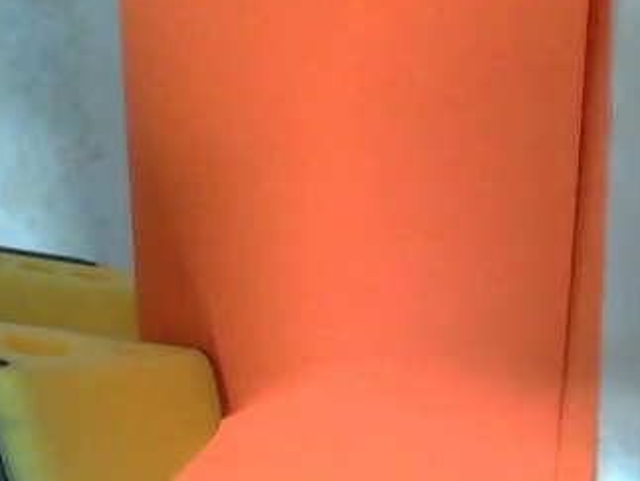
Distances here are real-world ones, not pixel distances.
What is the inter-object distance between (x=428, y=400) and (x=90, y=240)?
0.439 feet

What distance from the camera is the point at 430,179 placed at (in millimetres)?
116

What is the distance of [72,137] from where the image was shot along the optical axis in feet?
0.747

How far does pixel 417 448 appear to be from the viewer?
127mm

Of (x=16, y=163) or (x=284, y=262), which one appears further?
(x=16, y=163)

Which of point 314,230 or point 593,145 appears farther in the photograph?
point 314,230

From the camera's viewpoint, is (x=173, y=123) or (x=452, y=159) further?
(x=173, y=123)

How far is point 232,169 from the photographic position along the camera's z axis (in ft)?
0.451

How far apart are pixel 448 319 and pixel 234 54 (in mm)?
56

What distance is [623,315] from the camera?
0.098 m

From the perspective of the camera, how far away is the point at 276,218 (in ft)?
0.447

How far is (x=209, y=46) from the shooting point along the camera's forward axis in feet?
0.444

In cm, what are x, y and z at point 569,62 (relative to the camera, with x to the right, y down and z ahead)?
(3.2, -2.3, 9.8)

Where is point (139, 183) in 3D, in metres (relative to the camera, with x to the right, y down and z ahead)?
(-0.032, -0.010, 0.149)

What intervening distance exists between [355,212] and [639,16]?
0.175 feet

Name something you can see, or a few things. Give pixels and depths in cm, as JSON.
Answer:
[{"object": "paper", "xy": [359, 123], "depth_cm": 12.2}]

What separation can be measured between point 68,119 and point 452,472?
15.6cm

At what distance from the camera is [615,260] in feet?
0.321
